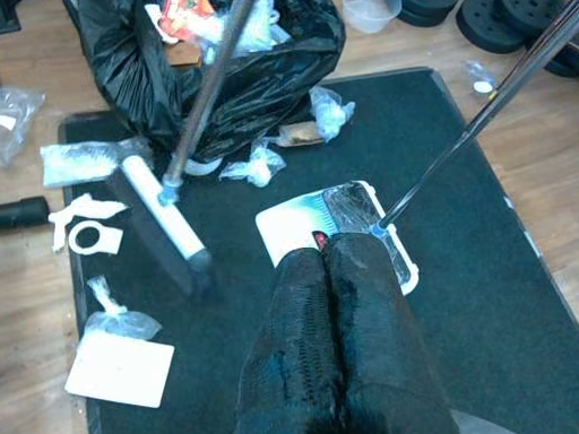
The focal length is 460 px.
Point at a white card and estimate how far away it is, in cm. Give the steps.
Pixel: (117, 369)
Opposite edges: (75, 360), (165, 379)
Size in pixels = sqrt((165 - 75)^2 + (379 - 360)^2) = 92 px
Physical size ≈ 14.2 cm
Distance = focal length * physical size / size in pixels = 460 * 14.2 / 92 = 71.0 cm
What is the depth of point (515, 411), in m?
0.840
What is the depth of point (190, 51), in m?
0.875
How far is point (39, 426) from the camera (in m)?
0.680
